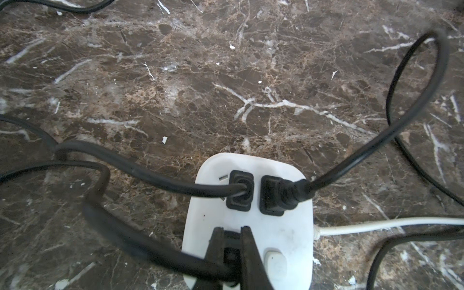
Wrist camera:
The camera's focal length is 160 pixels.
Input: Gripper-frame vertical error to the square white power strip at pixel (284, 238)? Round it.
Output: Down 2 centimeters
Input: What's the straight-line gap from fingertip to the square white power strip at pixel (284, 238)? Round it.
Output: About 5 centimeters
